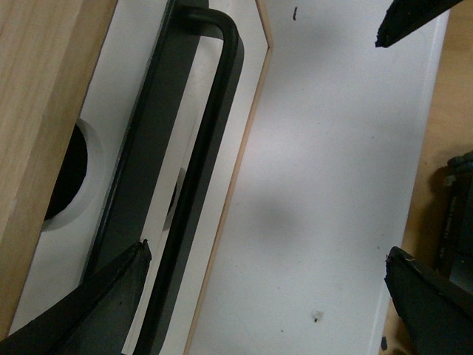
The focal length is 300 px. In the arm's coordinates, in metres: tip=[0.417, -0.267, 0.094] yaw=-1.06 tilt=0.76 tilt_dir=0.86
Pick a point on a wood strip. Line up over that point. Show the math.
Wood strip: pixel (52, 38)
Spot straight below the gripper: (301, 239)
Offset right in the image ≈ -0.057 m
Offset up in the image ≈ 0.060 m
Image right, in the arm's axes = (cos(yaw), sin(yaw)) = (cos(-1.06), sin(-1.06)) = (0.489, -0.872)
Image up, in the arm's axes = (-sin(yaw), cos(yaw)) = (0.872, 0.489)
Move = offset right · image right + offset up · image up = -0.057 · (0.489, -0.872) + 0.060 · (0.872, 0.489) = (0.024, 0.079) m
Target = tip + move = (0.417, -0.267) + (0.024, 0.079) = (0.441, -0.188) m
Length of the move = √(0.024² + 0.079²) = 0.083 m
Already lined up (within 0.02 m)? 0.083 ≥ 0.02, so no
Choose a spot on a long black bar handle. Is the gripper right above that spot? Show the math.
Long black bar handle: pixel (208, 22)
Spot straight below the gripper: (301, 239)
Offset right in the image ≈ -0.027 m
Offset up in the image ≈ 0.097 m
Image right, in the arm's axes = (cos(yaw), sin(yaw)) = (cos(-1.06), sin(-1.06)) = (0.489, -0.872)
Image up, in the arm's axes = (-sin(yaw), cos(yaw)) = (0.872, 0.489)
Move = offset right · image right + offset up · image up = -0.027 · (0.489, -0.872) + 0.097 · (0.872, 0.489) = (0.071, 0.071) m
Target = tip + move = (0.417, -0.267) + (0.071, 0.071) = (0.488, -0.196) m
Length of the move = √(0.071² + 0.071²) = 0.100 m
Lined up (within 0.02 m)? 0.100 ≥ 0.02, so no
